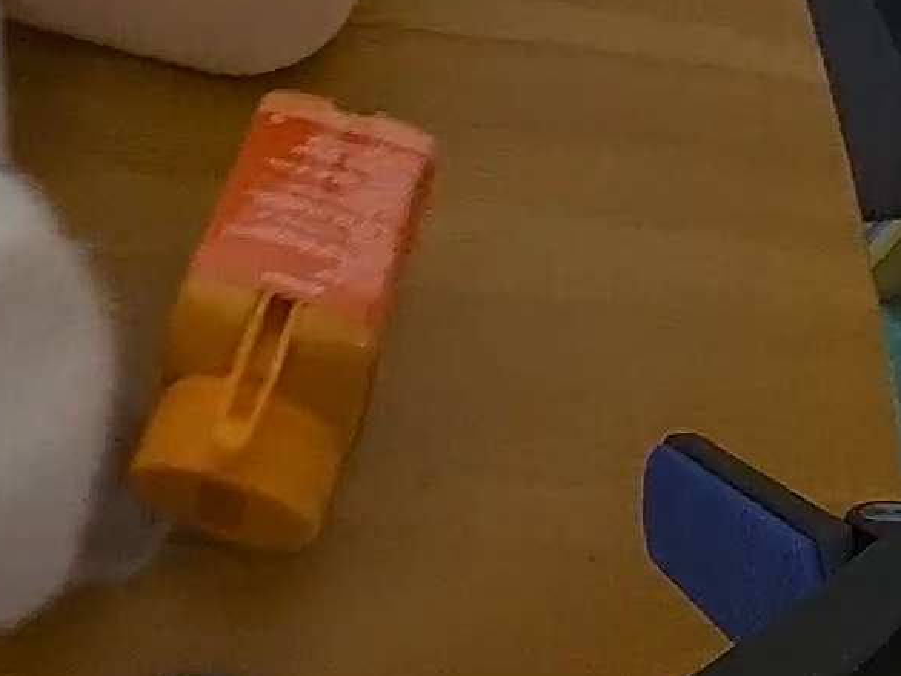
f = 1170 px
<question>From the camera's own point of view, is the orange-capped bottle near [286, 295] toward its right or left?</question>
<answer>left</answer>
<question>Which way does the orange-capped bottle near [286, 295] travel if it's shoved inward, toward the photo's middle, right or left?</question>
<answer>right</answer>
